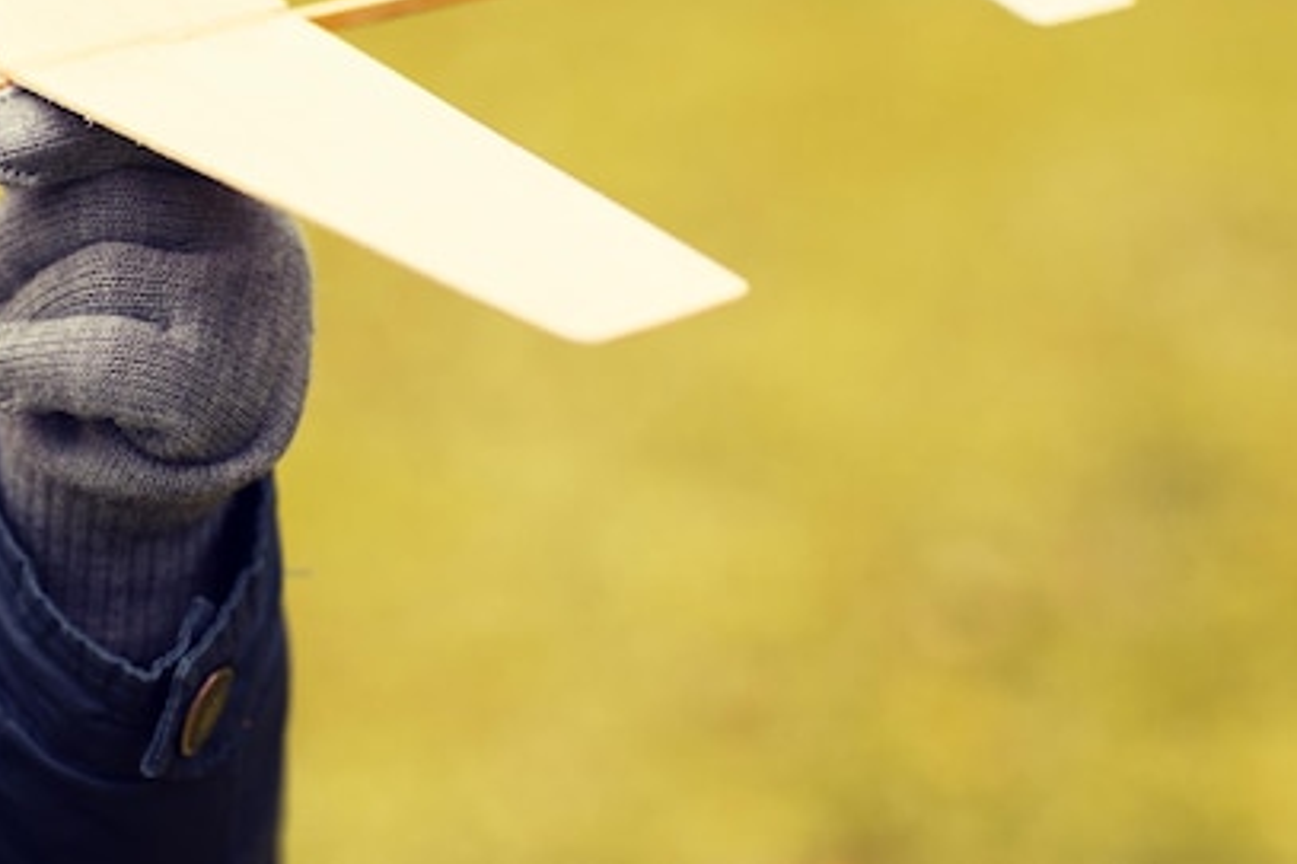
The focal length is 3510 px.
Please tell me the depth of the balsa wood plane as seen from the camera.
1. 1.522 metres
2. 3.302 metres
3. 0.323 metres
4. 0.701 metres
Answer: 4
